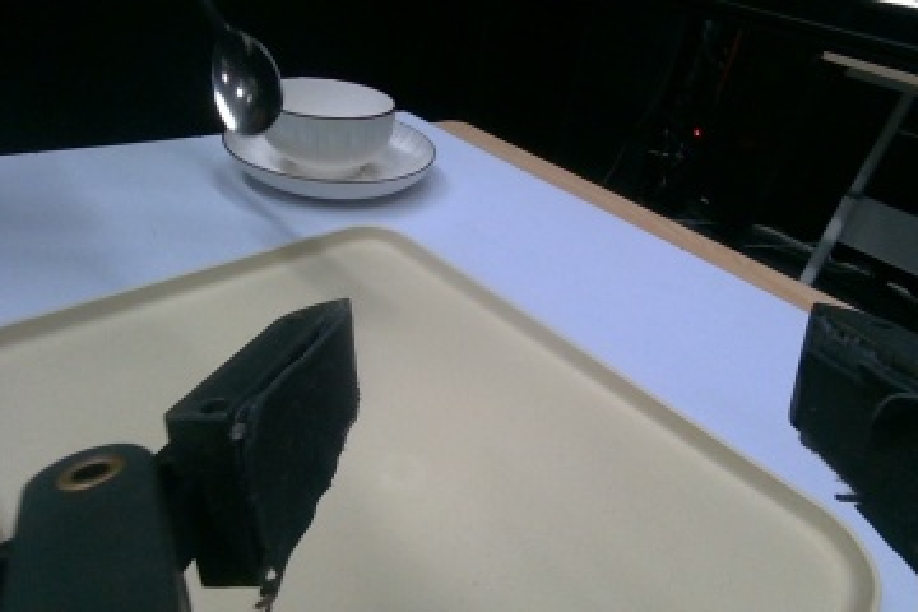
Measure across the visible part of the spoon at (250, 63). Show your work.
Actual size ≈ 3.3 cm
Opposite edges: (211, 69), (274, 61)
Size in the image = √((274 - 211)² + (69 - 61)²) = 64 px
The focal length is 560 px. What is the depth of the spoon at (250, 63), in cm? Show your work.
Depth = focal length · actual size / size in the image = 560 · 3.3 / 64 = 28.9 cm
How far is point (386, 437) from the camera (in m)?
0.273
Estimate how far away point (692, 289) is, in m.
0.456
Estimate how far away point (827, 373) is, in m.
0.083
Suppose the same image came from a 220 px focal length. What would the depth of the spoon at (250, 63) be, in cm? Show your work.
Depth = focal length · actual size / size in the image = 220 · 3.3 / 64 = 11.3 cm
